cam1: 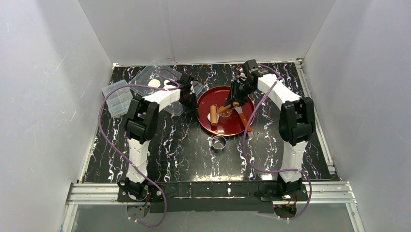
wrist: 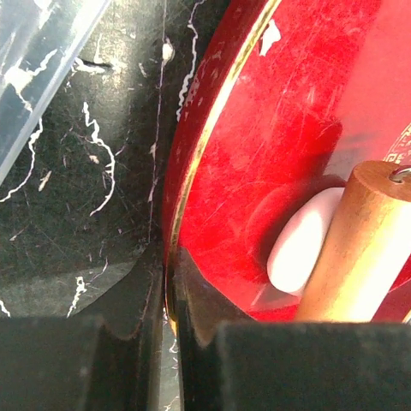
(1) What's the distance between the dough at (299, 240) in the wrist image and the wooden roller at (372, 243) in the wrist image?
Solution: 1.1in
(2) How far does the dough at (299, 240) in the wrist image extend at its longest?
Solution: 1.9in
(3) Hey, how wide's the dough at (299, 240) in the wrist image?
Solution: 0.7in
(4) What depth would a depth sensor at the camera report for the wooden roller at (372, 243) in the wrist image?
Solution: 5.4in
